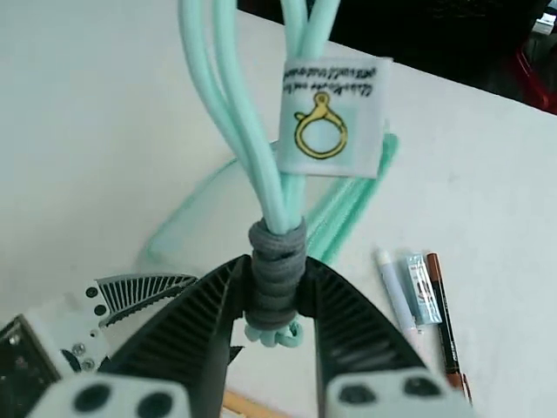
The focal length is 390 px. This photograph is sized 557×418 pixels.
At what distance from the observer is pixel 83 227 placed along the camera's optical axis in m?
0.348

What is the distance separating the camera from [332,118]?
10.3cm

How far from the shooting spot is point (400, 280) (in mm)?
351

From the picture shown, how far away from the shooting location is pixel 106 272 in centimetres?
33.6

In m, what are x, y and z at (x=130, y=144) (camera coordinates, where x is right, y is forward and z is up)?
(-0.149, 0.378, 0.062)

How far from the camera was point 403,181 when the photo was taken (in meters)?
0.383

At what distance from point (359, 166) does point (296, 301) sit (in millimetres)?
51

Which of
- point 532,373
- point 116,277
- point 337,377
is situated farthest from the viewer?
point 532,373

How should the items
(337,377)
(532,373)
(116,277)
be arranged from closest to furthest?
(337,377) → (116,277) → (532,373)

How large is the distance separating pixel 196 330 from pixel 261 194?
0.042 metres

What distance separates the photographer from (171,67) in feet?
1.342

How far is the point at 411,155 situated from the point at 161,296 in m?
0.275

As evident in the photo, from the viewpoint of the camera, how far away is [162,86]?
1.316 feet

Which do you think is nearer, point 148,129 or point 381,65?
point 381,65

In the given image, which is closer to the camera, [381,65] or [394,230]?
[381,65]

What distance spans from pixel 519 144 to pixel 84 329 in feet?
1.365

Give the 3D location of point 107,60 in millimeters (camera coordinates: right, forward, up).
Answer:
(-184, 407, 153)

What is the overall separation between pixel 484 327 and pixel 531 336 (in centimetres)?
4.1

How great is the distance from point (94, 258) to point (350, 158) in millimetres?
302

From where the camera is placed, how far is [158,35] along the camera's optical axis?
1.382 ft

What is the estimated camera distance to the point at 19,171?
0.359m

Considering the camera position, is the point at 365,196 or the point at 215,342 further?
the point at 365,196

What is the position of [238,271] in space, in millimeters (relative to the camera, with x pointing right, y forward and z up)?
(-15, 125, -20)
